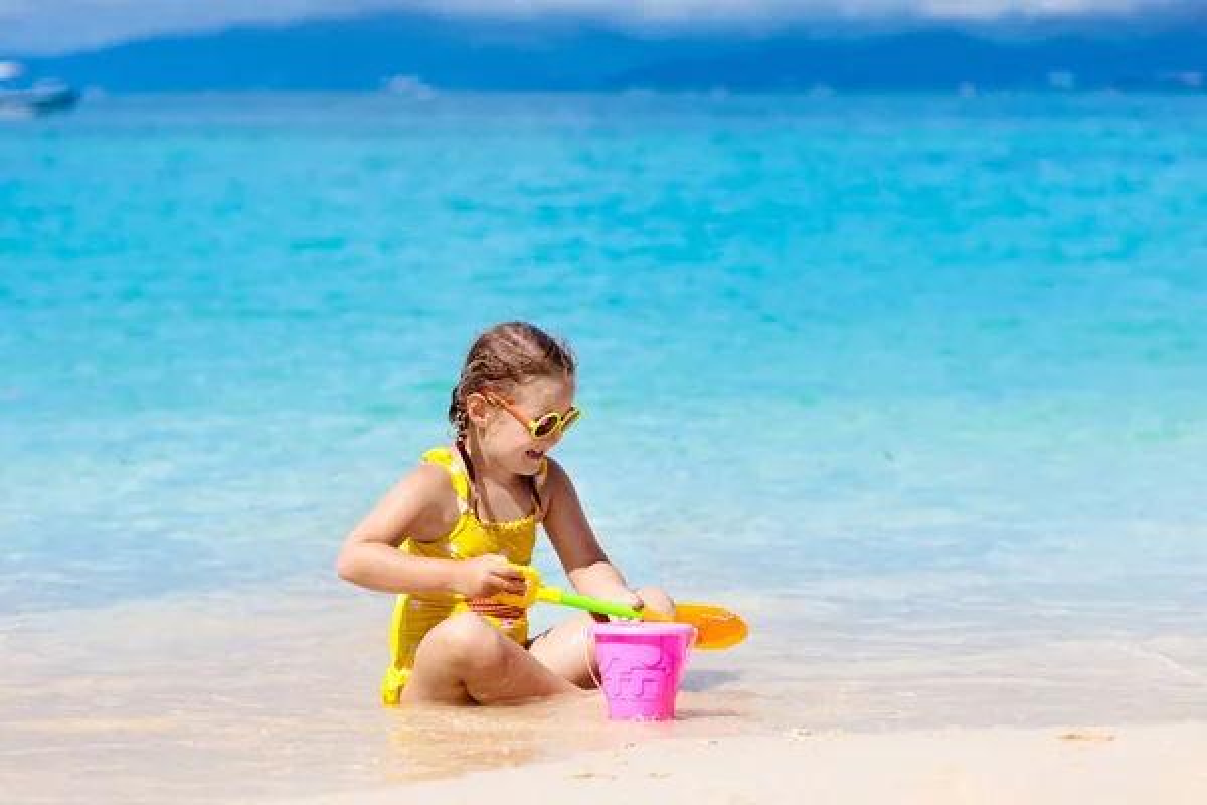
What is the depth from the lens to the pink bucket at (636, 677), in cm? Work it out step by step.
Edge pixels: (592, 632), (695, 632)
Real size across the line of sight ≈ 18.9 cm
Apparent size = 695 − 592 = 103 px
Focal length ≈ 3420 px
Depth = focal length × real size / apparent size = 3420 × 18.9 / 103 = 627.6 cm
